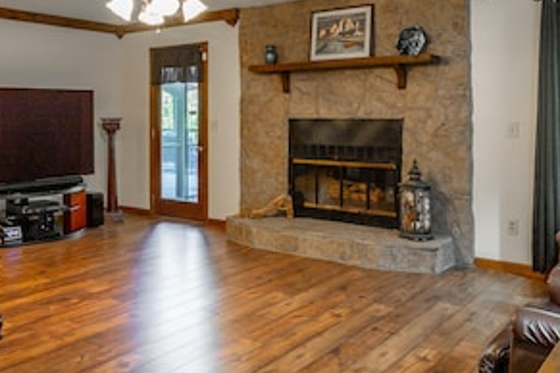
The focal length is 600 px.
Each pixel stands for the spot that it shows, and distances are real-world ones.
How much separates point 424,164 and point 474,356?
2.49 meters

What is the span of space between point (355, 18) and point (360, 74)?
1.78 ft

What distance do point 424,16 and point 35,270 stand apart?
4.04m

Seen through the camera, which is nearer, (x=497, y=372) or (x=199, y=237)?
(x=497, y=372)

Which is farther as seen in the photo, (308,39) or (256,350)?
(308,39)

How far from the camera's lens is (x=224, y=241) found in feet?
20.2

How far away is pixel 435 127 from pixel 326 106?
1.09 metres

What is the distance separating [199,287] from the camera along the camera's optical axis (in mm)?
4508

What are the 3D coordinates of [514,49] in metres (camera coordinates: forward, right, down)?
(5.29, 1.88, -1.14)

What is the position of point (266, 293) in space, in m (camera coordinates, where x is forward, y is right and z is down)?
(4.46, -0.12, 0.76)

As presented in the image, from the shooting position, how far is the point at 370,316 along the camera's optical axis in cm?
409

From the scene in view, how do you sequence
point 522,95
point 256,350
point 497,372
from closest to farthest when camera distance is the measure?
point 497,372, point 256,350, point 522,95

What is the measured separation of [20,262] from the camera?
5.01 m

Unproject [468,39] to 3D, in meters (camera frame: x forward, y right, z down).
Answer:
(5.46, 1.57, -1.28)

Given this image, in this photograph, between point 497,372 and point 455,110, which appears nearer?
point 497,372

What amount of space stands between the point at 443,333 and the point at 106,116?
5147 millimetres

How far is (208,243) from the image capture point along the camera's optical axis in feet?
19.9

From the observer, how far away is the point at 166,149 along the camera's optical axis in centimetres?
740

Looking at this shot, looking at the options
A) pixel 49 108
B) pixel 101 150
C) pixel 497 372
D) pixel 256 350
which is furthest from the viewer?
pixel 101 150

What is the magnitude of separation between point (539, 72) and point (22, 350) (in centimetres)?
429

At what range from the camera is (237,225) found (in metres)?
6.11

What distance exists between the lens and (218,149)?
6944 mm

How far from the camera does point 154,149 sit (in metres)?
7.45
